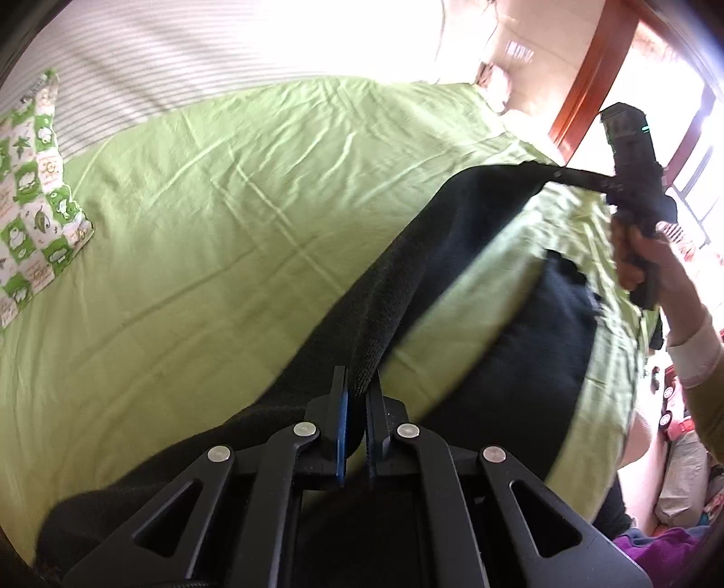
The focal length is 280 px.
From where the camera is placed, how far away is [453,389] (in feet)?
0.641

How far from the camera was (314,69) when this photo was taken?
346 mm

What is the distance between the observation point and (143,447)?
0.452 ft

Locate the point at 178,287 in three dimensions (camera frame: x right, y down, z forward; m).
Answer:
(-0.156, -0.014, 0.210)

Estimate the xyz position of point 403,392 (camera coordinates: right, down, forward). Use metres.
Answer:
(0.035, 0.065, 0.197)

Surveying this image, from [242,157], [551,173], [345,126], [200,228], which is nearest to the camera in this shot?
[551,173]

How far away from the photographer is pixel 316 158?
30.1cm

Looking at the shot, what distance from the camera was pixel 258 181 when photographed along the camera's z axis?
27.5cm

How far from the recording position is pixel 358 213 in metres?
0.269

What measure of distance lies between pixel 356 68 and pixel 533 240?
44.5 centimetres

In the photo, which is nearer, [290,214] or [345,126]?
[290,214]

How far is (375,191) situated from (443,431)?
24.3 cm

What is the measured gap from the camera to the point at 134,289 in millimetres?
195

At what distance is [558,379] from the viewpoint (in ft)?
0.655

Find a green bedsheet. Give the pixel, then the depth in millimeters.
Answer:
(217, 235), 245 millimeters

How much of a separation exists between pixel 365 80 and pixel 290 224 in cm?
36.9

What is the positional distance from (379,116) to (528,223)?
0.276m

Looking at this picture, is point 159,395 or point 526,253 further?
point 526,253
